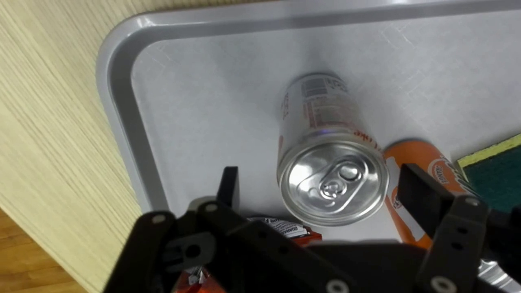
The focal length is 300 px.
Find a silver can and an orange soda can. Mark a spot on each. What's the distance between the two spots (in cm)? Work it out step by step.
Silver can: pixel (331, 169), depth ~ 14.4 cm
Orange soda can: pixel (413, 151), depth ~ 22.9 cm
Gap across the image ~ 8.3 cm
Depth gap = 22.9 - 14.4 = 8.5 cm
Total distance = sqrt(gap across the image**2 + depth gap**2) = sqrt(8.3**2 + 8.5**2) = 11.9 cm
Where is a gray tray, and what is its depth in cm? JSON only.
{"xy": [198, 66], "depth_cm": 22.3}
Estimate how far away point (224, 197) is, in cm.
12.7
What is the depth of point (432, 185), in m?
0.13
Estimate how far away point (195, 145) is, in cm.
25.4
